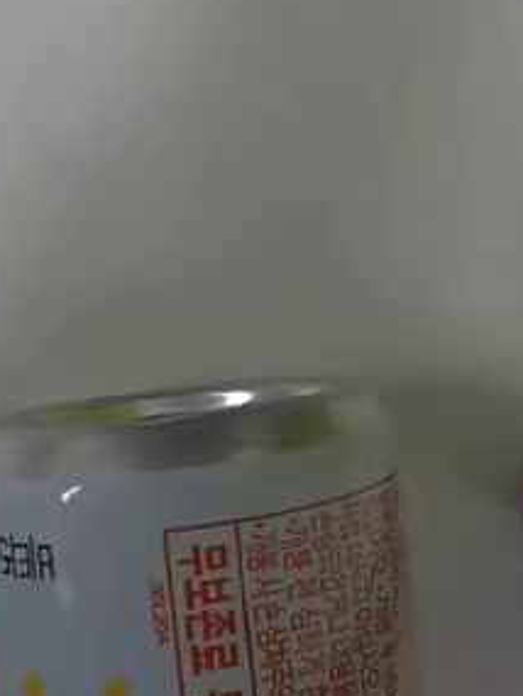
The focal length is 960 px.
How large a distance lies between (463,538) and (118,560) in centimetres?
6.9

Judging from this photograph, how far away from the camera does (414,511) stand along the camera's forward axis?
5.78 inches

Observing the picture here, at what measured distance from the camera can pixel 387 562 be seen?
10.7 cm

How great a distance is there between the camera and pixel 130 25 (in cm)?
14.3

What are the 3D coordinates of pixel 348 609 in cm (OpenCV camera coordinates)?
(0.9, 2.6, 10.0)

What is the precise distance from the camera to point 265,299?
0.477 feet

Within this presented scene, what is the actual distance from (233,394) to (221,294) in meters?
0.015

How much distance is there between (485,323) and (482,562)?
3.5 cm

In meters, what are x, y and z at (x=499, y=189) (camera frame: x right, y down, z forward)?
(0.036, -0.024, 0.145)

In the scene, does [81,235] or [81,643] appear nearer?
[81,643]

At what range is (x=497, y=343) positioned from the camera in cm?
14.6

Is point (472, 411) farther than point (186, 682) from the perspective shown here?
Yes

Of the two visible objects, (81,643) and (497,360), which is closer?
(81,643)

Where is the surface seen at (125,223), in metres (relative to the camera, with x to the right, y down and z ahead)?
(-0.021, -0.019, 0.145)

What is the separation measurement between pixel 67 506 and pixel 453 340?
72mm

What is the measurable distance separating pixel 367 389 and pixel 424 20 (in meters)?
0.057

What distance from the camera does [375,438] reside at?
5.68 inches

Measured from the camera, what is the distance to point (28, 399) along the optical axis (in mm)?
145

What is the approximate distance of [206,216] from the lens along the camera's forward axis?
0.145m

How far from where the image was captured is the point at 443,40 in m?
0.144

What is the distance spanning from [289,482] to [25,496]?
0.027 metres
